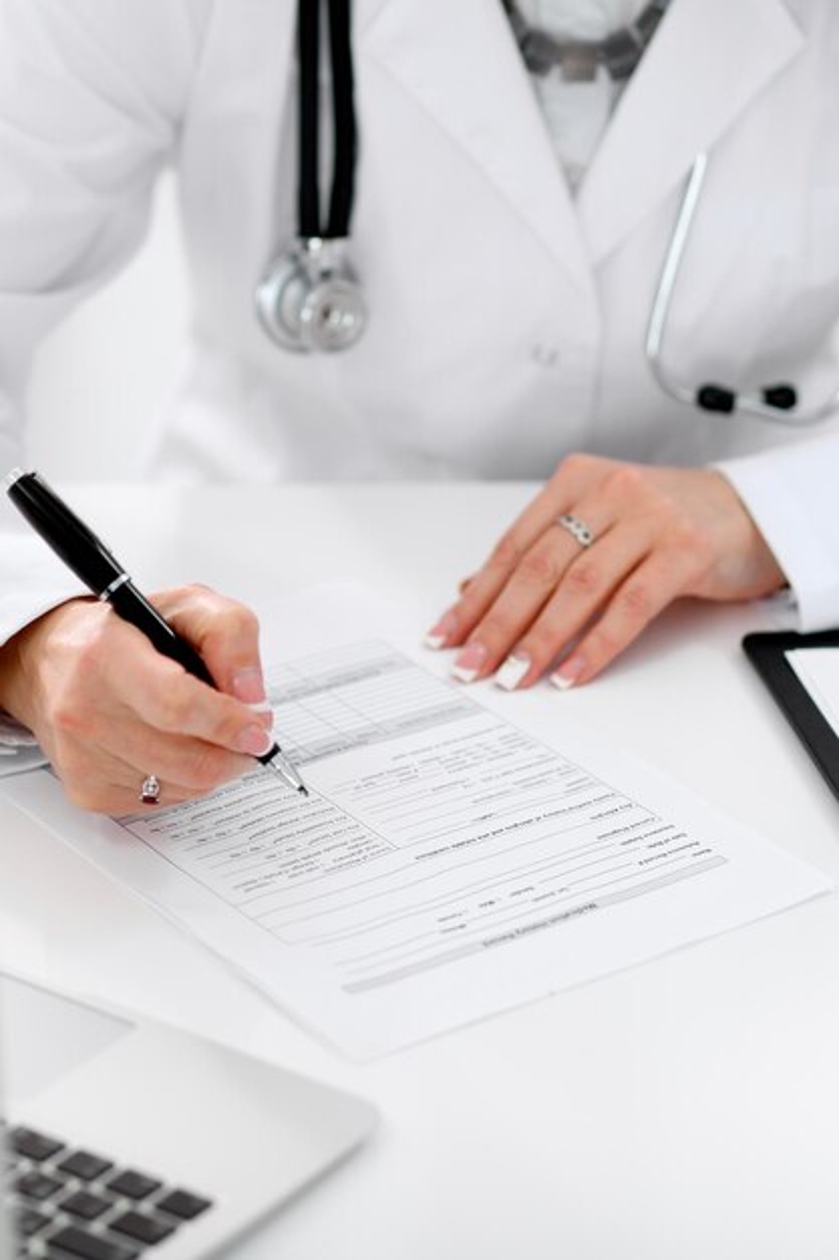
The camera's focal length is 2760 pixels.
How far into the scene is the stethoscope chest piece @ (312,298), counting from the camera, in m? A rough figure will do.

The stethoscope chest piece @ (312,298) is at a depth of 1.3 m.

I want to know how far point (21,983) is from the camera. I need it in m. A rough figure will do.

Relative to the camera, point (21,983) sits at a depth of 0.9 m.

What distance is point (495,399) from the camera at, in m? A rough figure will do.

The z-distance from the camera to point (495,399) is 1.3 m.

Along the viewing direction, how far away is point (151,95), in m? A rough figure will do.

The distance between the camera and point (151,95) comes out to 1.2 m.

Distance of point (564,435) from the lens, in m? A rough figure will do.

Seen from the camera, point (564,435) lies at a depth of 1.3 m.

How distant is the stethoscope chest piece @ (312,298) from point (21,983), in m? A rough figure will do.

Point (21,983) and the stethoscope chest piece @ (312,298) sit about 0.4 m from each other.

